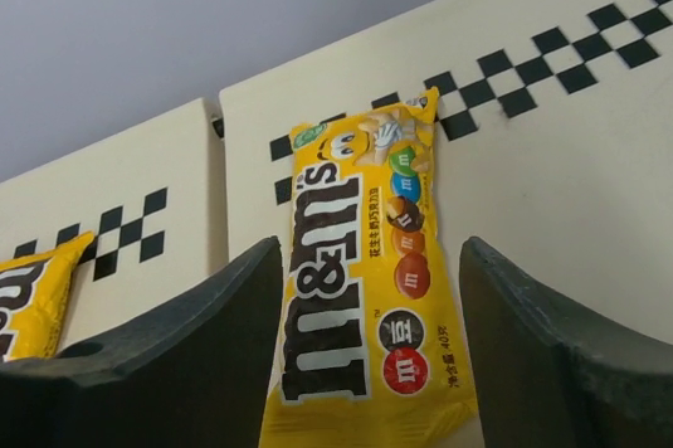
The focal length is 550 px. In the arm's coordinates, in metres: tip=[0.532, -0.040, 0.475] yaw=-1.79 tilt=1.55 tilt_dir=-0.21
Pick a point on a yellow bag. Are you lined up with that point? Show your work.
Yellow bag: pixel (369, 290)
Spot straight below the gripper: (384, 272)
Gap right in the image ≈ -0.005 m
Gap up in the image ≈ -0.005 m
Image right, in the arm's axes = (cos(yaw), sin(yaw)) = (cos(-1.79), sin(-1.79)) = (-0.217, -0.976)
Image up, in the arm's axes = (-sin(yaw), cos(yaw)) = (0.976, -0.217)
Move = gap right · image right + gap up · image up = -0.005 · (-0.217, -0.976) + (-0.005) · (0.976, -0.217) = (-0.004, 0.006) m
New position = tip + move = (0.532, -0.040) + (-0.004, 0.006) = (0.528, -0.034) m
Length of the move = √((-0.004)² + 0.006²) = 0.007 m
Lined up (within 0.02 m)? 0.007 < 0.02, so yes
